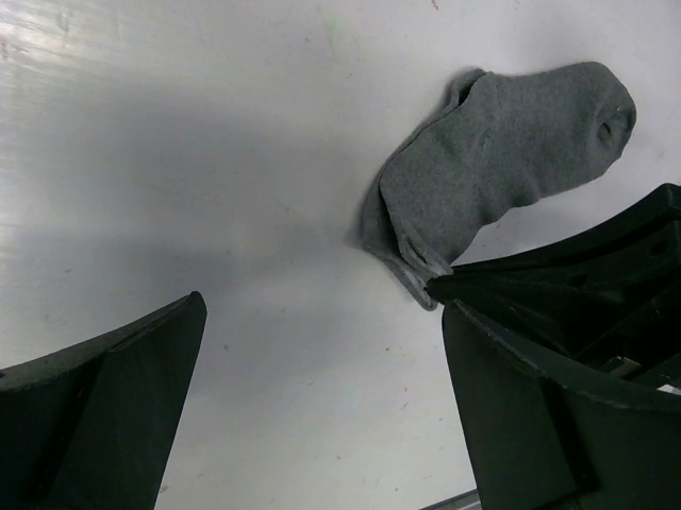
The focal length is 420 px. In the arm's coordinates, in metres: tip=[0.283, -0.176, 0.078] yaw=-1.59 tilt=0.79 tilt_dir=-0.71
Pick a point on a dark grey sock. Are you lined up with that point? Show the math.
Dark grey sock: pixel (512, 142)
Going straight down, the gripper lands at: (249, 255)
Error right in the picture ~ 0.183 m
Error up in the picture ~ 0.054 m
Picture right, in the arm's axes = (cos(yaw), sin(yaw)) = (cos(-1.59), sin(-1.59)) = (-0.019, -1.000)
Picture up, in the arm's axes = (-sin(yaw), cos(yaw)) = (1.000, -0.019)
Move = error right * picture right + error up * picture up = 0.183 * (-0.019, -1.000) + 0.054 * (1.000, -0.019) = (0.051, -0.184) m
Target = tip + move = (0.283, -0.176) + (0.051, -0.184) = (0.334, -0.360) m
Length of the move = sqrt(0.051**2 + (-0.184)**2) = 0.191 m
Lined up (within 0.02 m)? 0.191 >= 0.02, so no
